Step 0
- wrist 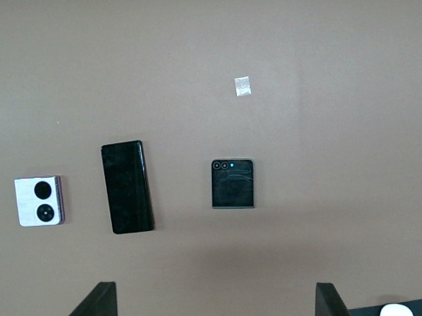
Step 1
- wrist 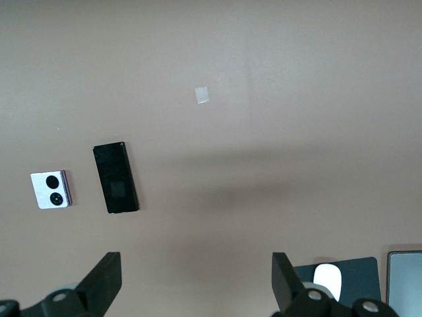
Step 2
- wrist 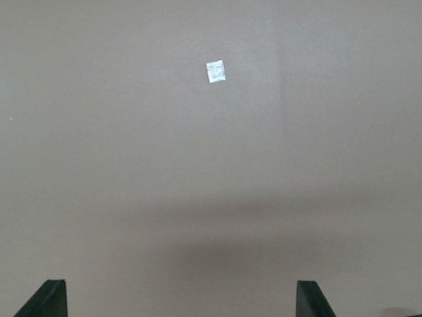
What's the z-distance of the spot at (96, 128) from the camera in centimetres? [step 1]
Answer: approximately 55.0 centimetres
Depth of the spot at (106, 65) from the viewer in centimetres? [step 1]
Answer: approximately 51.9 centimetres
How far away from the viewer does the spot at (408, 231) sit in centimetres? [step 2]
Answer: approximately 56.5 centimetres
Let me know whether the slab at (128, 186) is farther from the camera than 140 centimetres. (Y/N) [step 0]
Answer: N
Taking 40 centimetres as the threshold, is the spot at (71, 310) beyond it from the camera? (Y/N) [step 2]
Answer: Y
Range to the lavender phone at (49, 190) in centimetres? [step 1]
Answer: approximately 57.8 centimetres
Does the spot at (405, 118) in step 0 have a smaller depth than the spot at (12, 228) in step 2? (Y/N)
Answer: Y
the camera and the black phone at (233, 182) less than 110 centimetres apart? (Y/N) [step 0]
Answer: Y
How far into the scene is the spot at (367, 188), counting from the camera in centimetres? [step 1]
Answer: approximately 51.8 centimetres
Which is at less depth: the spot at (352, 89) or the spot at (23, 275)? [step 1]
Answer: the spot at (352, 89)
